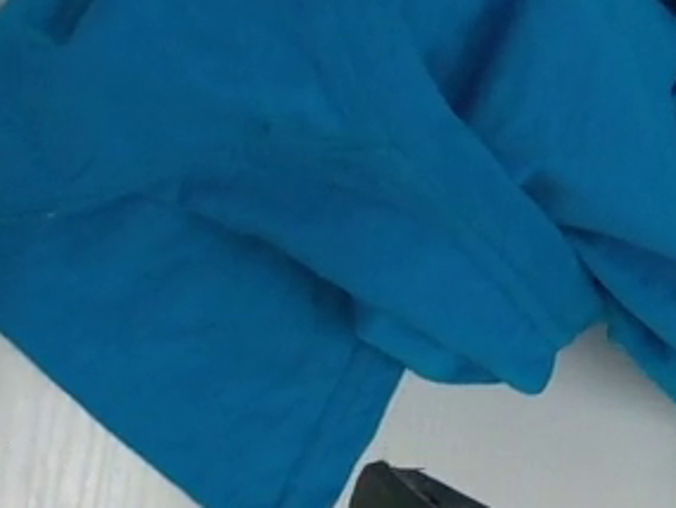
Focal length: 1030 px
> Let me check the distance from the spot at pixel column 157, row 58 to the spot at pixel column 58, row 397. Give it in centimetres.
9.7
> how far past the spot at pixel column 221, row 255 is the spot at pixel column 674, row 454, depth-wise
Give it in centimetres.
12.4
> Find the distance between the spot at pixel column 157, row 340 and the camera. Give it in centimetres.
29.4
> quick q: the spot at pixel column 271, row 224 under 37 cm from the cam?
yes
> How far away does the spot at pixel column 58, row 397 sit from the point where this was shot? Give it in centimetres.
27.6
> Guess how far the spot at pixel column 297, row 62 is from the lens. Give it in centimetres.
26.8
